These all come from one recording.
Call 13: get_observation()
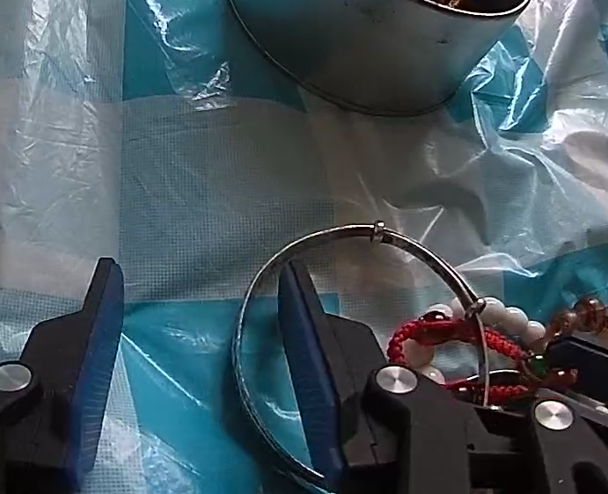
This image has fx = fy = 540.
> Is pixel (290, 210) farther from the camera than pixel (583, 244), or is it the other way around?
pixel (583, 244)
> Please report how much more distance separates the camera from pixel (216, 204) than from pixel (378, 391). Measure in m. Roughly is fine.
about 0.05 meters
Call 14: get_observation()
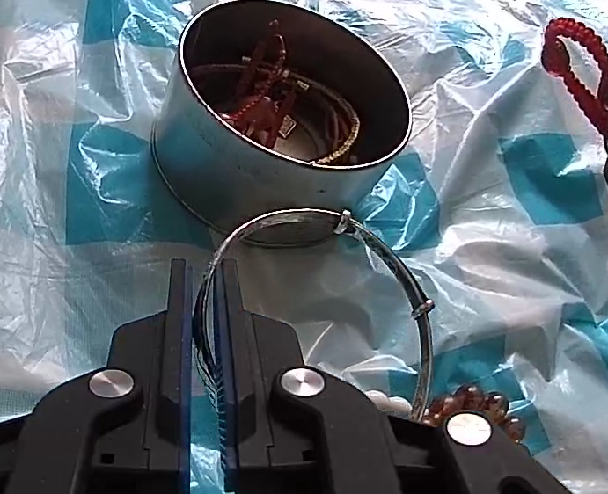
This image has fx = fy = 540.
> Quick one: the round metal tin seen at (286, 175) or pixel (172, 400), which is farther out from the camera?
the round metal tin seen at (286, 175)
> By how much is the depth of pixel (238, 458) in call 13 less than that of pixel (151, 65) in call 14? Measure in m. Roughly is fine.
0.12 meters
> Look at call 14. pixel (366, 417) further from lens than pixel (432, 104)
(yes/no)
no
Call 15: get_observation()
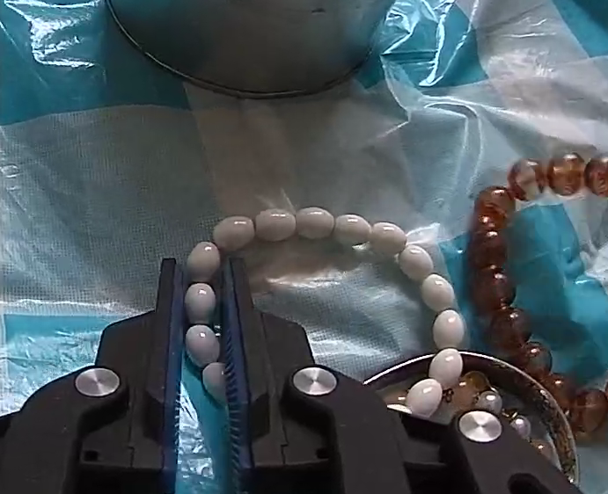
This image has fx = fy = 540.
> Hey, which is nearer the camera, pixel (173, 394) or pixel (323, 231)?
pixel (173, 394)
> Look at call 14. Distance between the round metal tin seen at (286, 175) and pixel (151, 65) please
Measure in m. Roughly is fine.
about 0.10 meters
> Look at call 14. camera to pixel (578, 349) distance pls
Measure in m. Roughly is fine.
about 0.23 meters
